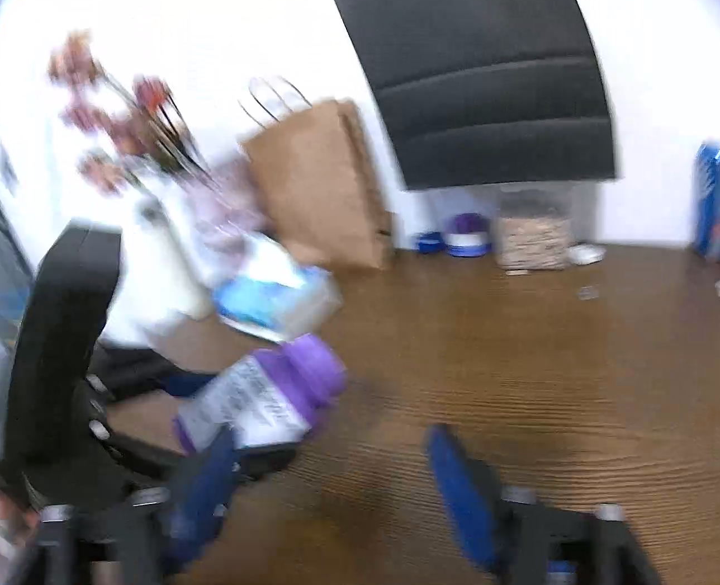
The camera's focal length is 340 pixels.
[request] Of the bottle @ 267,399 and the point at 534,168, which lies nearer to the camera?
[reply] bottle @ 267,399
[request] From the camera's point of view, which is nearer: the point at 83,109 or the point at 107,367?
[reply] point at 107,367
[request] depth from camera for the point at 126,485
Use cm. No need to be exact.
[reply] 9
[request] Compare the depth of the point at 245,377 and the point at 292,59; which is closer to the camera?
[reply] point at 245,377
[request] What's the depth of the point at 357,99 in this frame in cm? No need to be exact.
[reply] 45
